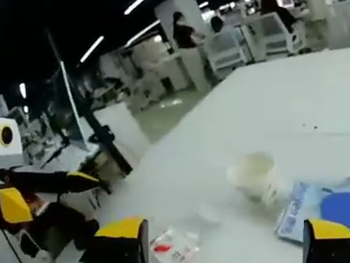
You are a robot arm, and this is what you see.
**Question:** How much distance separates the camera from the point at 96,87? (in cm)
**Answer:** Close to 502.3 cm.

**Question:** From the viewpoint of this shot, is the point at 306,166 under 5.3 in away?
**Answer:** no

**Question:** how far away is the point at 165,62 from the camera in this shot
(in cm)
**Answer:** That's 434.3 cm.

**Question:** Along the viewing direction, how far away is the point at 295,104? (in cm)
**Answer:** Depth: 49.3 cm.

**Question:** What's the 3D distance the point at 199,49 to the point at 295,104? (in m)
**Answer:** It's about 3.064 m.

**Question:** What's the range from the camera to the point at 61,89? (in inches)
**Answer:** Maybe 21.4 in.

